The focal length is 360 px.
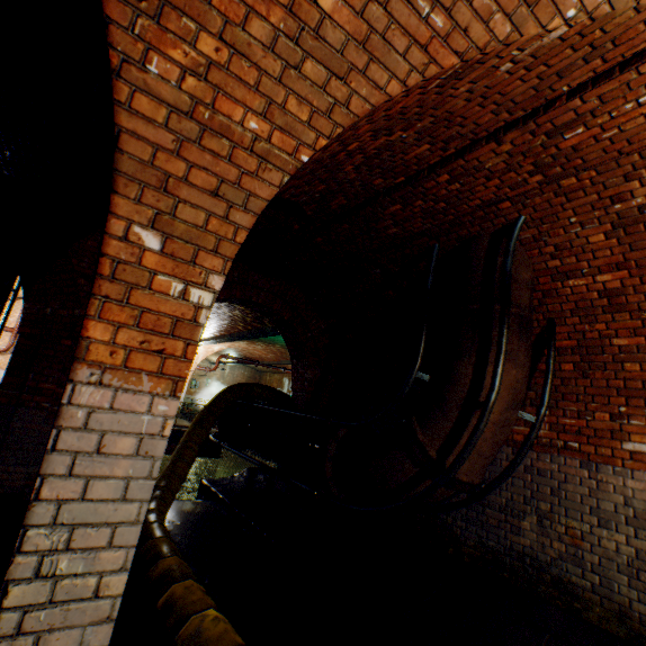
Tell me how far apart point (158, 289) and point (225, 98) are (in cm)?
99

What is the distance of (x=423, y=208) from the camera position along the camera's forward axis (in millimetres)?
4111

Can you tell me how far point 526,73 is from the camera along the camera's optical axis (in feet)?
7.81

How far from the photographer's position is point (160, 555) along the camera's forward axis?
3.62m

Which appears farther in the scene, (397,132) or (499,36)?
(397,132)

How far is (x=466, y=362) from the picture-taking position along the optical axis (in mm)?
4120

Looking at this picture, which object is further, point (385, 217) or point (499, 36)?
point (385, 217)

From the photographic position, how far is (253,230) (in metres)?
5.65

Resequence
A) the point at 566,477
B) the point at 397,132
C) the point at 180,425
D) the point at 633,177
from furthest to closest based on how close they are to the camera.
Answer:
the point at 180,425
the point at 566,477
the point at 633,177
the point at 397,132

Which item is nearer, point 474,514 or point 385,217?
point 385,217

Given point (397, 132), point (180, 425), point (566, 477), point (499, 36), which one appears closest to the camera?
point (499, 36)

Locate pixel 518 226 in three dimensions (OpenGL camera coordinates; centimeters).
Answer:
(217, 108, -395)

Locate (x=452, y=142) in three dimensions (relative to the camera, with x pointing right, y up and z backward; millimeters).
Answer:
(1170, 1633, -3182)

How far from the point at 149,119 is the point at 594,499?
529 centimetres

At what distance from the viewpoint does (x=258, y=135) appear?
1842 millimetres

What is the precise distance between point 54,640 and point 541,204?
4741mm

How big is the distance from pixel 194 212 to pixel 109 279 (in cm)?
51

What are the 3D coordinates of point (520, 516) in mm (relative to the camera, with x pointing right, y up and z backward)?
(2462, -2394, -4556)

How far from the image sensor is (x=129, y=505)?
5.31 ft

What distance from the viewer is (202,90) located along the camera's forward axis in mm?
1668

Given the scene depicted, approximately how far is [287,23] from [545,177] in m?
2.76

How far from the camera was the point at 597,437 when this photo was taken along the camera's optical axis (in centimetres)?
409

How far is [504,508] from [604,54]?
4831 mm
